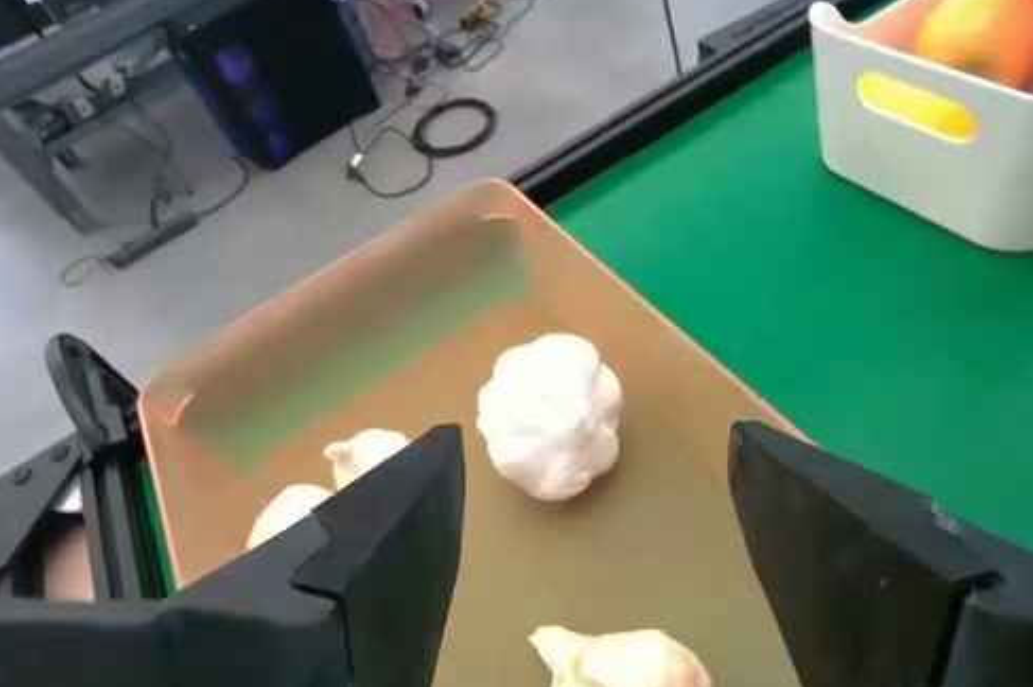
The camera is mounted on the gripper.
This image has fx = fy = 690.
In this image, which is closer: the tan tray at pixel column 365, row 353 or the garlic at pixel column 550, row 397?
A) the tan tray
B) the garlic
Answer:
B
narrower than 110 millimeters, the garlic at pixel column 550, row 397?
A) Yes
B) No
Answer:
A
